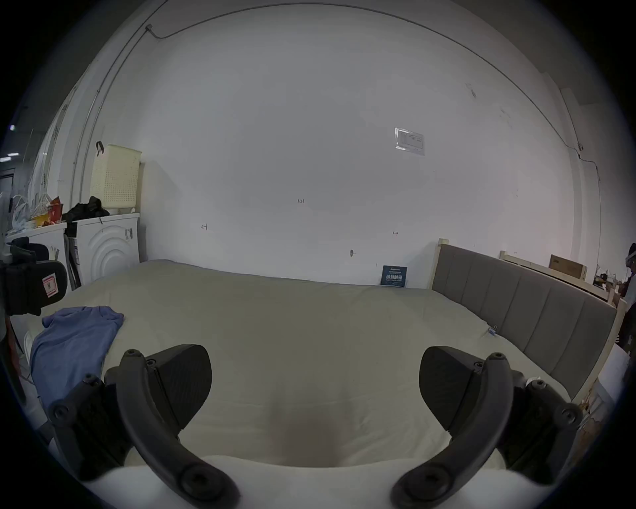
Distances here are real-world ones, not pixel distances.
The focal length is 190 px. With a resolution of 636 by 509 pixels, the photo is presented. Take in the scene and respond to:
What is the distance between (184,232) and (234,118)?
85.3cm

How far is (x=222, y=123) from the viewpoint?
959mm

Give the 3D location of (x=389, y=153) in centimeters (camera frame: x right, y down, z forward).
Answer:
(45.5, -64.5, 102.9)

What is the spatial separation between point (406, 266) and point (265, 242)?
3.041 ft

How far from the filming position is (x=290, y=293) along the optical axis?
2.951ft

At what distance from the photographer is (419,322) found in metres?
0.663

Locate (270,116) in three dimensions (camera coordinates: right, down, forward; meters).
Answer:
(-0.305, -0.883, 0.964)

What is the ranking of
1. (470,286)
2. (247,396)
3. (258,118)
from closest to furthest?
(247,396), (470,286), (258,118)

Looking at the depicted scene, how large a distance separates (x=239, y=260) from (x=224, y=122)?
0.954 m

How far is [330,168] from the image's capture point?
104.8 cm

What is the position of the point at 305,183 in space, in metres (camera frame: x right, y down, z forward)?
(-0.072, -0.422, 1.064)

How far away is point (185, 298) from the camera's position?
2.179 feet

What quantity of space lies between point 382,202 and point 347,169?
0.293m

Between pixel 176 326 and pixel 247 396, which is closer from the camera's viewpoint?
pixel 247 396

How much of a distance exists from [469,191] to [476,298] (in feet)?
2.917

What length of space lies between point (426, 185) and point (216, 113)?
1.525 meters

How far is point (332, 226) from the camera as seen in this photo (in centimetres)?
111.9

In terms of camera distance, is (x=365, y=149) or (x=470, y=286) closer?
(x=470, y=286)

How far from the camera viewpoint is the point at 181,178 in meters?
1.027

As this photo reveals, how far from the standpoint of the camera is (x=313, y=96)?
939 mm

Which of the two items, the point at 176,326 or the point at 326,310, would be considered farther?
the point at 326,310

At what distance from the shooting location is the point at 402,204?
1.096m

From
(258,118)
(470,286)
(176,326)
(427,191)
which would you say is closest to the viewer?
(176,326)
